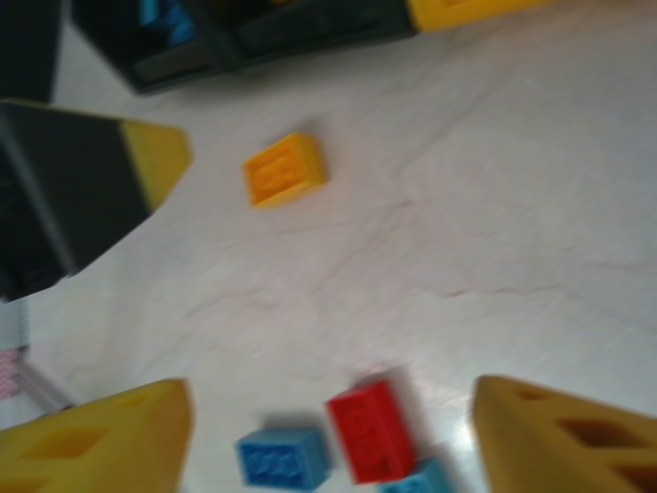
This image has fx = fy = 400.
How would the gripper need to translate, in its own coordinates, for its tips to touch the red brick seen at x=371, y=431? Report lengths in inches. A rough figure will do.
1 in right; 4 in down; 3 in forward
